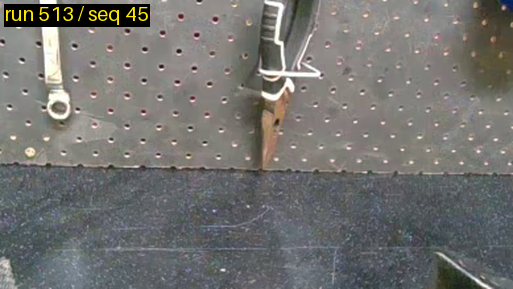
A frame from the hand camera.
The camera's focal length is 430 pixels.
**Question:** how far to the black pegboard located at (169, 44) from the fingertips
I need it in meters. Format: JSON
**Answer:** {"estimate_m": 0.248}

